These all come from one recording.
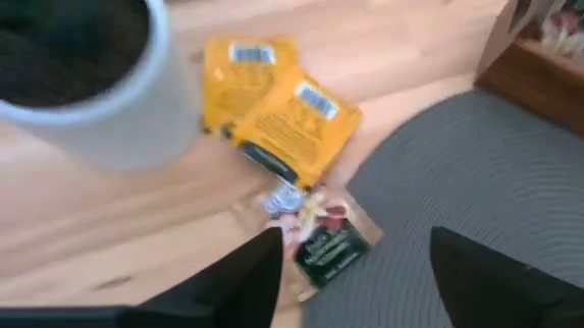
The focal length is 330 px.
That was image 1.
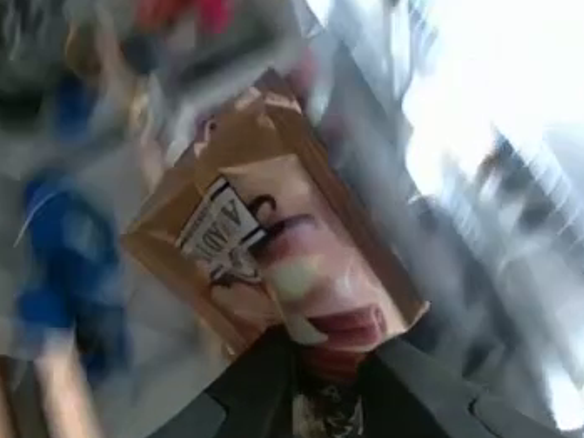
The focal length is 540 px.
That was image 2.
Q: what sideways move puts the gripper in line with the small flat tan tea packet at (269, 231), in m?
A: 0.012 meters to the left
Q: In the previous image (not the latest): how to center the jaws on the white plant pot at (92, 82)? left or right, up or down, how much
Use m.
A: 0.122 meters to the left, 0.049 meters up
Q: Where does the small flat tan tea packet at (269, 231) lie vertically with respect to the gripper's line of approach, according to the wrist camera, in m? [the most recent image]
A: 0.028 meters up
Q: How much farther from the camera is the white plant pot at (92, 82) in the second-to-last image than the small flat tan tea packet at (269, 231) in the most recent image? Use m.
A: 0.062 meters
